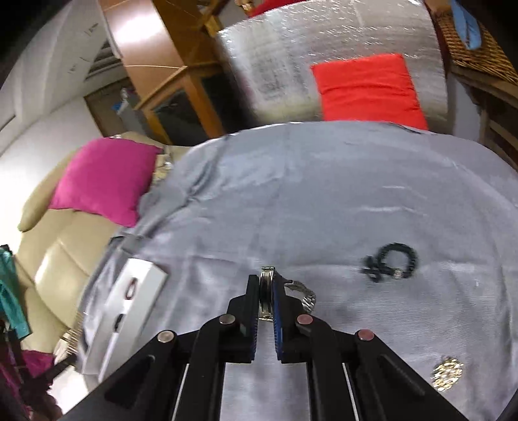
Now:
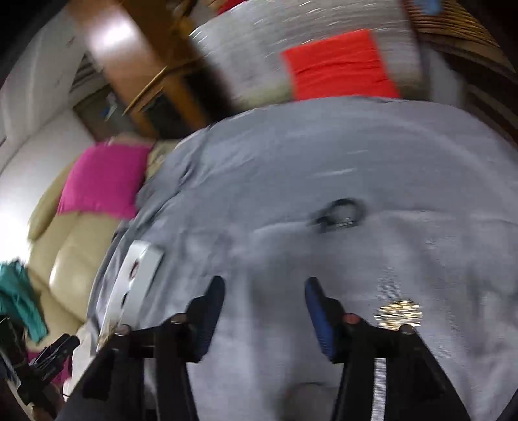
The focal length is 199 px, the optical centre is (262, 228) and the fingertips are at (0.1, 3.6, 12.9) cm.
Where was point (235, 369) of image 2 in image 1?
out of view
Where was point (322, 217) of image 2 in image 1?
[371, 264]
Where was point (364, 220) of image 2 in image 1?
[416, 271]
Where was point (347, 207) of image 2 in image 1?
[399, 253]
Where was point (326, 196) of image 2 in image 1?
[369, 237]
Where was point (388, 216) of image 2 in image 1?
[441, 269]
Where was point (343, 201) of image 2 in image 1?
[395, 247]
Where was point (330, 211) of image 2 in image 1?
[380, 257]
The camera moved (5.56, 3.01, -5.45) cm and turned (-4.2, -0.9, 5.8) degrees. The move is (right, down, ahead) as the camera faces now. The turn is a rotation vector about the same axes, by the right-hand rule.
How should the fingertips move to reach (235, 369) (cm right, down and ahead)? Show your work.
In image 1: out of view, so can't triangulate
Estimated depth ≈ 19.9 cm
Right of the camera ≈ -3.3 cm
Down from the camera ≈ 17.5 cm
From the fingertips = (right, down, depth) − fingertips = (-3.3, 17.5, 19.9) − (0.1, 3.6, 12.9) = (-3.4, 13.9, 7.0) cm
Between the fingers? no
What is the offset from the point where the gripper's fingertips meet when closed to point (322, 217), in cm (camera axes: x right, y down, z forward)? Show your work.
In image 1: (371, 264)
Lens distortion: too large to triangulate
Estimated depth ≈ 27.8 cm
Right of the camera ≈ 8.7 cm
Down from the camera ≈ -1.5 cm
From the fingertips = (right, down, depth) − fingertips = (8.7, -1.5, 27.8) − (0.1, 3.6, 12.9) = (8.6, -5.1, 14.9) cm
Between the fingers? no
